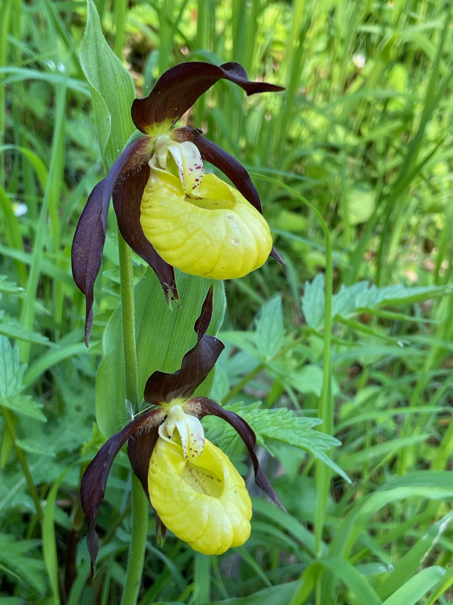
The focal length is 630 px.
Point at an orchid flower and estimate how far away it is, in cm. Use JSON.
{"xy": [176, 192], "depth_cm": 16.7}
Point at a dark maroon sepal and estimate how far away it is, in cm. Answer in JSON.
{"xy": [98, 224], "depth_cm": 14.9}
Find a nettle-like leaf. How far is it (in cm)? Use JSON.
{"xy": [274, 432], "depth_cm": 17.8}
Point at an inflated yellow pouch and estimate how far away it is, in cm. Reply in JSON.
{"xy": [204, 227], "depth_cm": 15.3}
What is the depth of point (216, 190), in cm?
17.2
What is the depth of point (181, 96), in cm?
16.6
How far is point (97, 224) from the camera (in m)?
0.149
